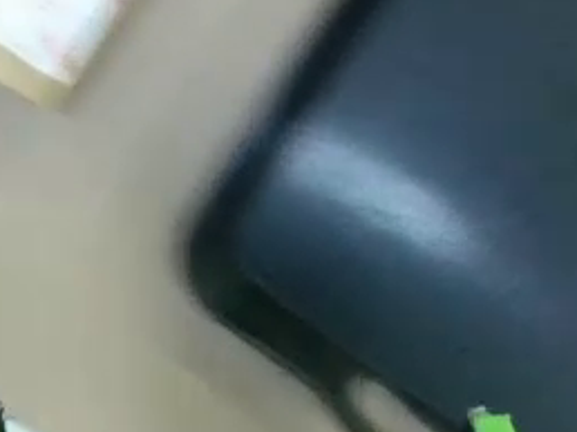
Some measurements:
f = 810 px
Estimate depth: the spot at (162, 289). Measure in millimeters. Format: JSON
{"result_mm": 370}
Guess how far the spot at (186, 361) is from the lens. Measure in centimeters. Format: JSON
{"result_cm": 37.2}
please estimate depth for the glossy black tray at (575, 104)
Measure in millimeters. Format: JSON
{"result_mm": 359}
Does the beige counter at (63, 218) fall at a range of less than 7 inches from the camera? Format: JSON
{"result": false}
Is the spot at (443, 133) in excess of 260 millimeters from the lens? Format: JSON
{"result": true}
